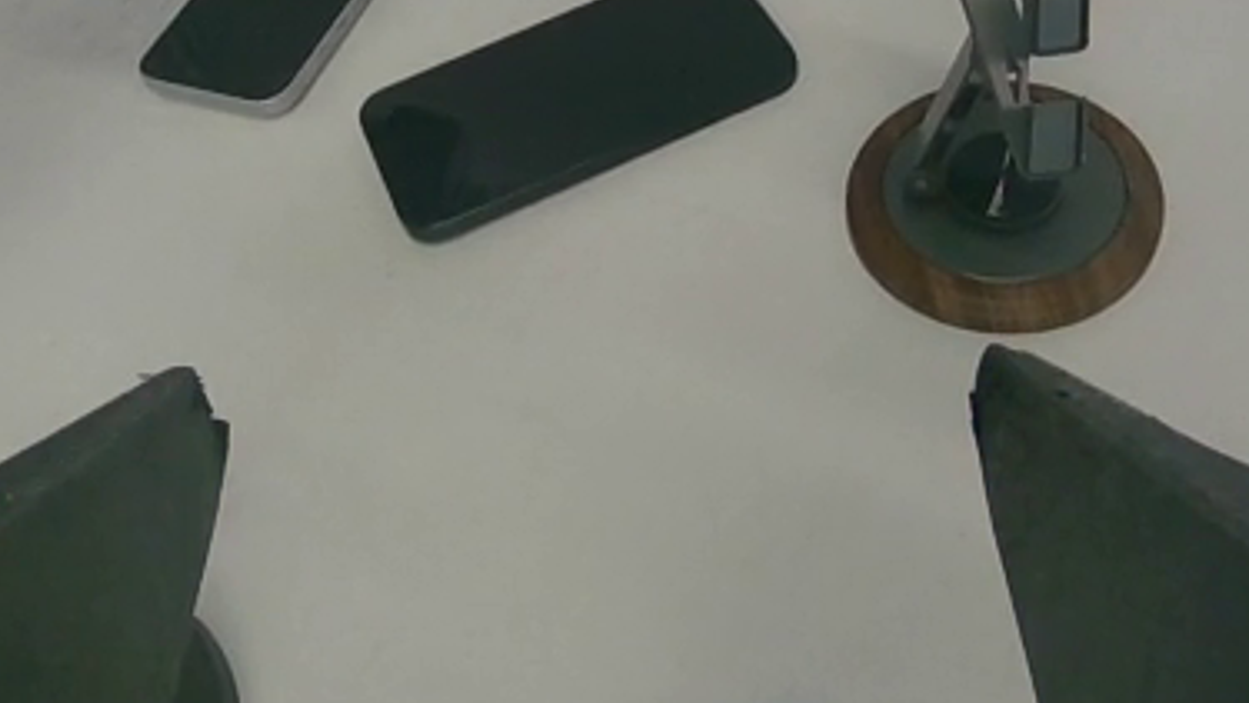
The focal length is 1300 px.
Let me know the length of the phone at (617, 78). [cm] Digits only.
14.6
Which is closer: the phone at (617, 78), the brownish disc?
brownish disc
